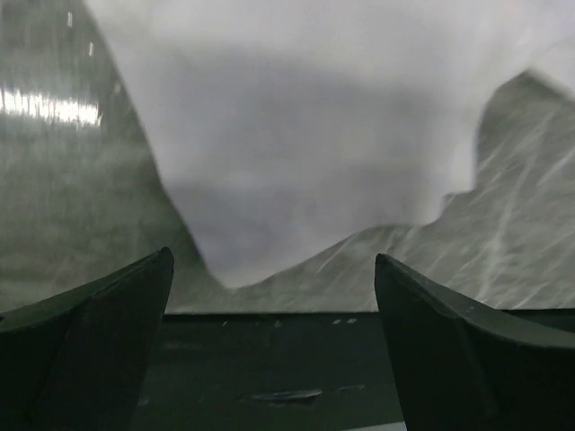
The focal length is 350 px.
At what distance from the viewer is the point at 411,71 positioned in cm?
16.6

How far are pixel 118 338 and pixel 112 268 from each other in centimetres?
8.2

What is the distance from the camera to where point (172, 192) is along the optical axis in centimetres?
16.4

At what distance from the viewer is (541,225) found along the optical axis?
0.790 ft

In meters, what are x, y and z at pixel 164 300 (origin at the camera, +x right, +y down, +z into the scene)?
(-0.049, 0.034, 0.142)

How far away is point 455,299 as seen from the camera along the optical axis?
0.094 meters

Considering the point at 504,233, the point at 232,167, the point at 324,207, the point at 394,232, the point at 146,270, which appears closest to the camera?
the point at 146,270

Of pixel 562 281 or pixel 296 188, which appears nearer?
pixel 296 188

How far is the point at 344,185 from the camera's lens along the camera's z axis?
7.30 inches

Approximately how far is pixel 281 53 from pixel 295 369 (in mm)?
196

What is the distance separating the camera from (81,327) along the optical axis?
3.34 inches

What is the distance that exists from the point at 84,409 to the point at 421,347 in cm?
8.9

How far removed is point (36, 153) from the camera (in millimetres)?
143

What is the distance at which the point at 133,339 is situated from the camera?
113 millimetres

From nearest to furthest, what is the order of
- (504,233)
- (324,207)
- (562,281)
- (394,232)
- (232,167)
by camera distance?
(232,167), (324,207), (394,232), (504,233), (562,281)

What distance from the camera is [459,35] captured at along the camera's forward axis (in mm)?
163

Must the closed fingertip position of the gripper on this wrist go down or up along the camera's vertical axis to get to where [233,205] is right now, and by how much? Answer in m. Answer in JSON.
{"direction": "up", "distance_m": 0.024}

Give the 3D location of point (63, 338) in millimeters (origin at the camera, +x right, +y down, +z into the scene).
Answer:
(-50, 27, 78)

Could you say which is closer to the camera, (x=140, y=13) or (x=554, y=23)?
(x=140, y=13)

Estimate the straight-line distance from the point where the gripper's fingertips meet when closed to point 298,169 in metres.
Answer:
0.050

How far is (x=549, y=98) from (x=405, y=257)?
4.69 inches

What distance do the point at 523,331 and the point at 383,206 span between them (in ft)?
0.438

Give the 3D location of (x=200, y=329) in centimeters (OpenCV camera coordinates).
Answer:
(-5.0, 6.5, 20.5)

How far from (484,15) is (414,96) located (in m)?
0.046

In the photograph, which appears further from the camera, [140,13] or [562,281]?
[562,281]

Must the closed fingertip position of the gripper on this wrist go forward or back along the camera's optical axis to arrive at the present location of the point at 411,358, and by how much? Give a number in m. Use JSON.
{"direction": "back", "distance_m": 0.045}

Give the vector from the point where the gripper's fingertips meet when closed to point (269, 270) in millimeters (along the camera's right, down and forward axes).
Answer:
(-4, 12, 49)
